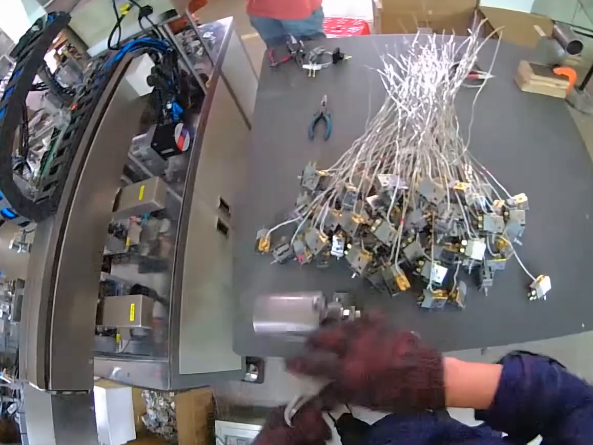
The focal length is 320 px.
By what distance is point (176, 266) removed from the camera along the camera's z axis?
0.840 meters

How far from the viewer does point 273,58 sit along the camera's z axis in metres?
0.962

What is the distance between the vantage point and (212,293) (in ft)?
3.415

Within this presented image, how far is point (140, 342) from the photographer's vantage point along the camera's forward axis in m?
0.789

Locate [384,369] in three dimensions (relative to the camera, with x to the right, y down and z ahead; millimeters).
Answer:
(80, 135, 259)

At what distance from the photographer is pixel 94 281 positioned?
58.0cm

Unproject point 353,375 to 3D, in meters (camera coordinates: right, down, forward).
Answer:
(0.054, 0.148, 0.276)

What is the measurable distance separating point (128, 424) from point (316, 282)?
26.25 inches

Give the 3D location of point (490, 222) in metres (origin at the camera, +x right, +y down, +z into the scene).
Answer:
(0.356, -0.008, 0.505)

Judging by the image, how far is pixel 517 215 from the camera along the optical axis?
55.0 centimetres

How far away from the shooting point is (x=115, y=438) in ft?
1.945

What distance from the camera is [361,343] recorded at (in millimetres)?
294

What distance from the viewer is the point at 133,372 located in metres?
0.936

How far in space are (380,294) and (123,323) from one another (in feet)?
1.747
